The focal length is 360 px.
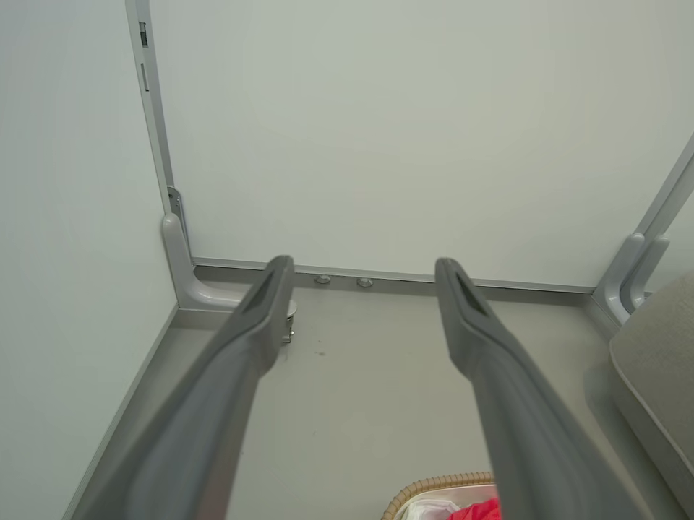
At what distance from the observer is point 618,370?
577mm

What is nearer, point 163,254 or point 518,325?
point 163,254

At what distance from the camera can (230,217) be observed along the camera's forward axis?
2.252 ft

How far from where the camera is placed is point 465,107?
1.899 feet

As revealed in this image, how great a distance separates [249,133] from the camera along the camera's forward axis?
1.947 ft

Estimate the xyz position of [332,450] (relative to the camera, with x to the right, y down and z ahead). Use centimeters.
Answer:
(-2.2, 29.1, 54.3)

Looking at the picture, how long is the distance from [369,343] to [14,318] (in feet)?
1.812

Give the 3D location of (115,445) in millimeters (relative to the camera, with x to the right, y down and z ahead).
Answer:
(-336, 270, 510)

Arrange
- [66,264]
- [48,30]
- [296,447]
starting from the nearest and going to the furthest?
[48,30] < [66,264] < [296,447]

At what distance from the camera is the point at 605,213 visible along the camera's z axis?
2.317ft

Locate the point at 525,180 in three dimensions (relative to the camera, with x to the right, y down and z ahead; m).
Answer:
(0.342, -0.153, 0.658)

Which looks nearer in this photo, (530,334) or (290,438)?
(290,438)

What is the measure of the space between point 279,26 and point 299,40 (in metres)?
0.034

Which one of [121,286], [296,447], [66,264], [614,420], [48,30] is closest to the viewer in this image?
[48,30]

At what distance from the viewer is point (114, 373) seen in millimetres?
450

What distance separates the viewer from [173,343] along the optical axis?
26.22 inches

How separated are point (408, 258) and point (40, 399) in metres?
0.620

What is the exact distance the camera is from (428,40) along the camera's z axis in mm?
517

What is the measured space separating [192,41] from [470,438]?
76.0cm

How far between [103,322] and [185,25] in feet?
1.408

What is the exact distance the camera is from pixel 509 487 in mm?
62

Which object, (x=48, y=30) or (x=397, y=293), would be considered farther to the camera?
(x=397, y=293)

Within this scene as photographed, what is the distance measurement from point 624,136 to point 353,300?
2.039 ft
